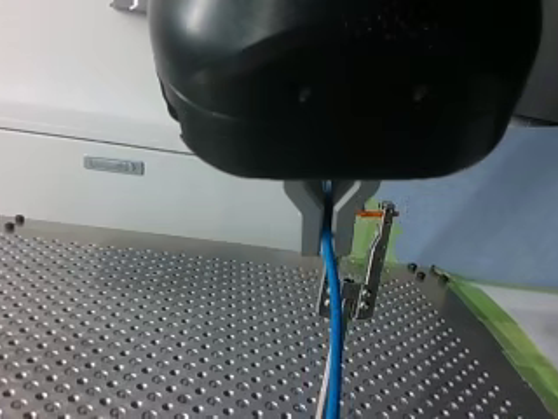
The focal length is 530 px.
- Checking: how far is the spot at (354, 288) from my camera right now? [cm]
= 27.5
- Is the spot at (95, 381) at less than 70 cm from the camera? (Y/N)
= Y
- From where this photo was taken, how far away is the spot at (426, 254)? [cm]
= 90.4
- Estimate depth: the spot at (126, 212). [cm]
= 112.0
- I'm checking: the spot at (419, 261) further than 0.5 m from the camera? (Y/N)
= Y
